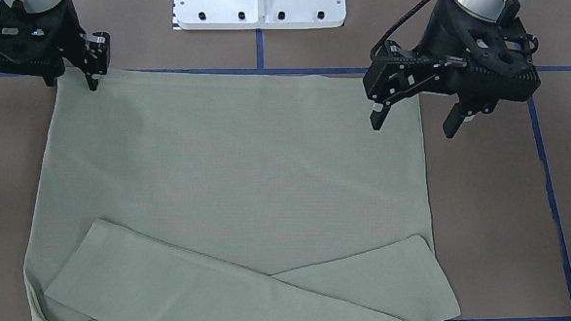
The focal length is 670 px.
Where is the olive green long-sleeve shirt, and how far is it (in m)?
(238, 309), 0.831 m
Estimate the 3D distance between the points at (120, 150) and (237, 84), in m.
0.195
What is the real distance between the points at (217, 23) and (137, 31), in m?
0.122
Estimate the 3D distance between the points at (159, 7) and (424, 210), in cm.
52.1
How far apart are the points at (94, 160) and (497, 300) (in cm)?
56.8
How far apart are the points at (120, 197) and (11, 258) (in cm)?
15.5
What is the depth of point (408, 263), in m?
0.877
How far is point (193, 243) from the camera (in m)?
0.875
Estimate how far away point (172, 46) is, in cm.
101.5
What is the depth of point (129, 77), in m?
0.975
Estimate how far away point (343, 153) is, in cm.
94.3
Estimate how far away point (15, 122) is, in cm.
94.0
